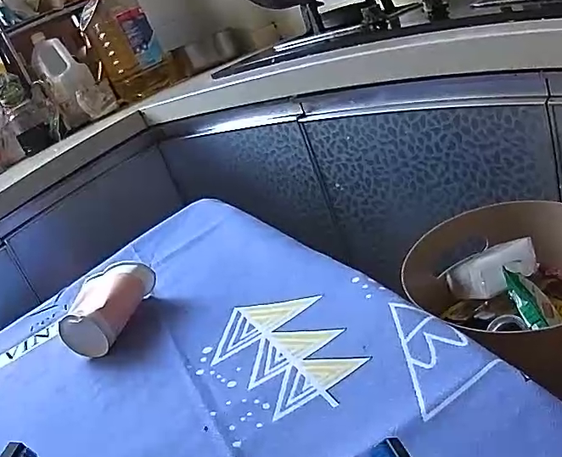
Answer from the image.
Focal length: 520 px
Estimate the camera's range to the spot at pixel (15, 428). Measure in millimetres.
Around 379 millimetres.
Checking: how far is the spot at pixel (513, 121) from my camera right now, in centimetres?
Approximately 56.0 centimetres.
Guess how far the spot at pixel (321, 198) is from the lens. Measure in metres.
Looks like 0.842 metres.
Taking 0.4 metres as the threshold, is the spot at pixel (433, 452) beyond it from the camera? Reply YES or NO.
NO
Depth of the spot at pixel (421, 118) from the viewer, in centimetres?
I'd estimate 64.4 centimetres.
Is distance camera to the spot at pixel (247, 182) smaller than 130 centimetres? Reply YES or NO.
YES
